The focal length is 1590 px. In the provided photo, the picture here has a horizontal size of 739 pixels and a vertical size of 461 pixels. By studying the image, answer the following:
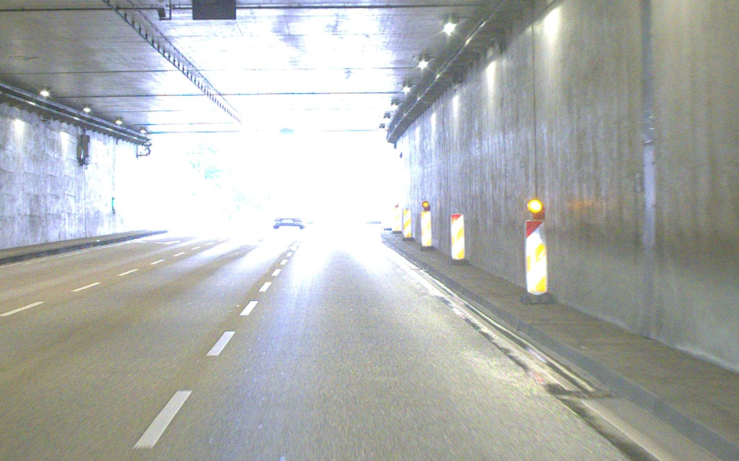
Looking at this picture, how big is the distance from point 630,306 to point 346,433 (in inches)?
311

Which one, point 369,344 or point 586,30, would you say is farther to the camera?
point 586,30

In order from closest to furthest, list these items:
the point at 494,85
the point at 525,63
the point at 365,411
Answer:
the point at 365,411 → the point at 525,63 → the point at 494,85

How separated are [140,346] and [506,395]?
512cm

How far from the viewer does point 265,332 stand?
19.0 metres

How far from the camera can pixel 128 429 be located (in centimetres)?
1060

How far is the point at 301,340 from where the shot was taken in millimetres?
17570

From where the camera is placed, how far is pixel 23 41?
116ft

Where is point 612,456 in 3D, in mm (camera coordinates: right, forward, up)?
(1497, 9829, -1387)

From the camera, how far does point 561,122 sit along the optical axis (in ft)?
77.4

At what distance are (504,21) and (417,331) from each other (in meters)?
9.92

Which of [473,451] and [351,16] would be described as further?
[351,16]

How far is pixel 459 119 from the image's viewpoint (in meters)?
43.7

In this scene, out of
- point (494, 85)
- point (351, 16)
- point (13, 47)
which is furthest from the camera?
point (13, 47)

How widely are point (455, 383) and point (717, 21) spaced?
12.7 feet

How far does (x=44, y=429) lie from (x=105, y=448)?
0.97 metres

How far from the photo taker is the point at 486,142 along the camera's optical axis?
35452 millimetres

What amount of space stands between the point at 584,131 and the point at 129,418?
11603 mm

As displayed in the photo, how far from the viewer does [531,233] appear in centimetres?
2731

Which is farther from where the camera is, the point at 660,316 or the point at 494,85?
the point at 494,85

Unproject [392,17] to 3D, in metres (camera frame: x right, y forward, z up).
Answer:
(0.45, 31.02, 4.14)

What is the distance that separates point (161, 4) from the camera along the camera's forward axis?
28.8 metres

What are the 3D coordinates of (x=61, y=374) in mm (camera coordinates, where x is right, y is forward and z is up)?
(-2688, 13837, -1251)
